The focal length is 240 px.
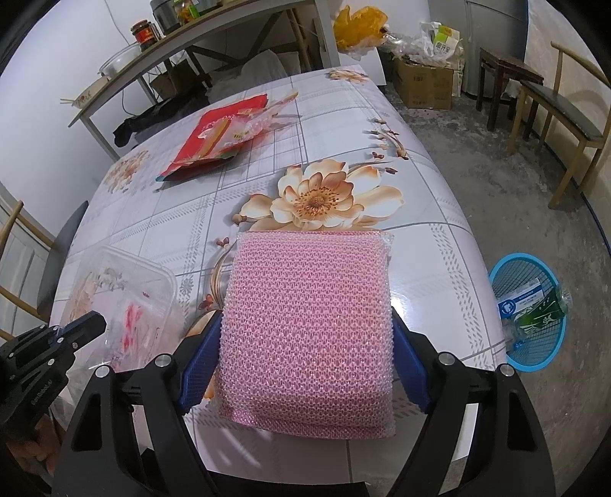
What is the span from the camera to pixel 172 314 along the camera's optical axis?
6.02 inches

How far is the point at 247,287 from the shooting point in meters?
0.109

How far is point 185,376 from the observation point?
0.066 meters

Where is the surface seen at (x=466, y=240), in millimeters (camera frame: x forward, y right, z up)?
(148, 125, 9)

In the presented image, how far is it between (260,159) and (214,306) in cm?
16.5

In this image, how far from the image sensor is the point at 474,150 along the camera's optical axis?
78.9 centimetres

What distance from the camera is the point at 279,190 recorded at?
0.206 metres

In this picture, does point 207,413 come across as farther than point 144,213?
No

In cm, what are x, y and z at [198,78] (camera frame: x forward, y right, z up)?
(130.4, -80.9, 133.8)

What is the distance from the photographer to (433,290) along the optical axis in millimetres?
126

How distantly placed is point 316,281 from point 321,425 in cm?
6.6

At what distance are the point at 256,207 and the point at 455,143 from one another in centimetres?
107.8

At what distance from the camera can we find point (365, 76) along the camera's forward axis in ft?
1.166

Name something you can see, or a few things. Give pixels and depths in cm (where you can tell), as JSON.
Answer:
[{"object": "sponge", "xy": [309, 329], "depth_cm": 9.6}, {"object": "bin", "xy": [531, 310]}]

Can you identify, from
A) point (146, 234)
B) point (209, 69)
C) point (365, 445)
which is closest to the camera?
point (365, 445)

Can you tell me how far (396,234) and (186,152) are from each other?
32.6 centimetres

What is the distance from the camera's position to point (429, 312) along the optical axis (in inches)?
4.73

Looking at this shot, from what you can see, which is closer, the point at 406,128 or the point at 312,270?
the point at 312,270
